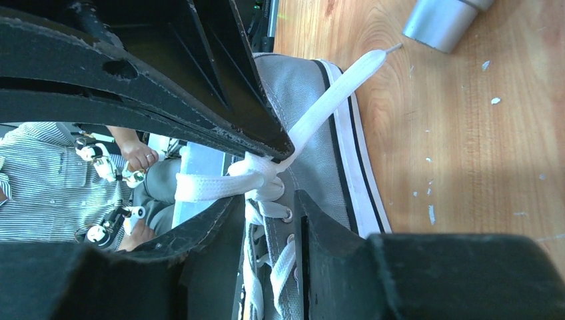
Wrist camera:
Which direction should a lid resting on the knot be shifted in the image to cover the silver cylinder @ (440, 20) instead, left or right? right
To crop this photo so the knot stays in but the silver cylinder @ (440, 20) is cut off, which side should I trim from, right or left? right
